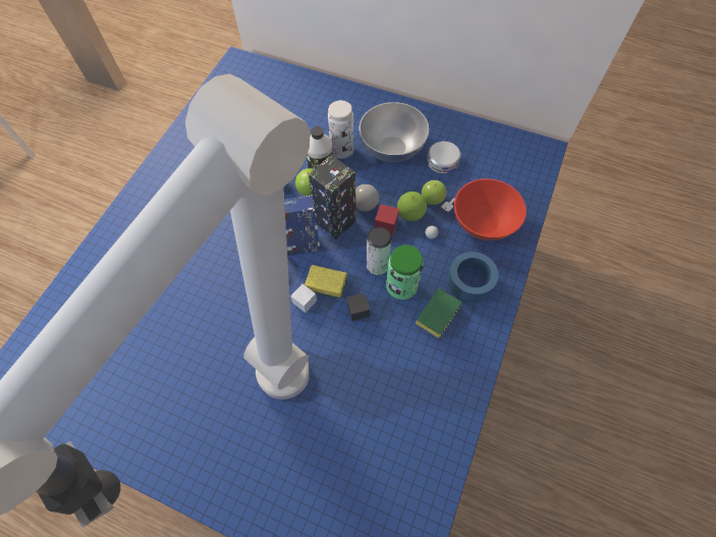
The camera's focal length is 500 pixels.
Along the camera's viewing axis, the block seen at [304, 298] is 111 cm out.
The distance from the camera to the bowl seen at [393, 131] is 138 cm.
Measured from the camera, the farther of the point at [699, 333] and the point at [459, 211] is the point at [699, 333].
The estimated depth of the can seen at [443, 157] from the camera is 131 cm.
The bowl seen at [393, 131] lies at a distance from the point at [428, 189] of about 24 cm.
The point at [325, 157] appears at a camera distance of 124 cm.
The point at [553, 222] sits 200 cm from the camera.
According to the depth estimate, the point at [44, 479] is 49 cm from the camera.
